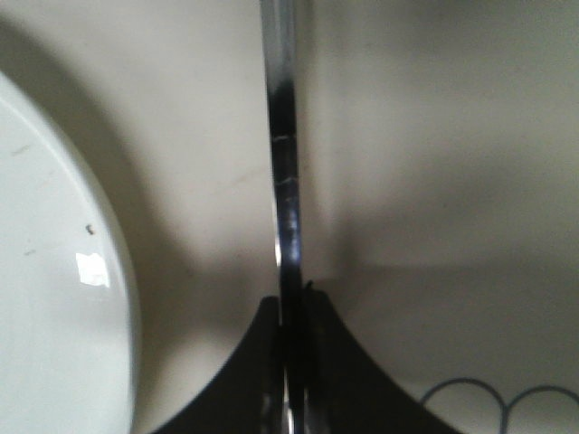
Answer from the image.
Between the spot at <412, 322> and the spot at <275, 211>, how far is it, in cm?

4.9 cm.

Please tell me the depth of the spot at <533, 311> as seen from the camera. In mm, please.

120 mm.

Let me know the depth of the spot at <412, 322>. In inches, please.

4.9 in.

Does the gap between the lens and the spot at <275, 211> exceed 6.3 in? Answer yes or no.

No.

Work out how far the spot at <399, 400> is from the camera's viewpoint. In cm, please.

6.8 cm.

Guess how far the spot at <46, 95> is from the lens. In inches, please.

5.0 in.

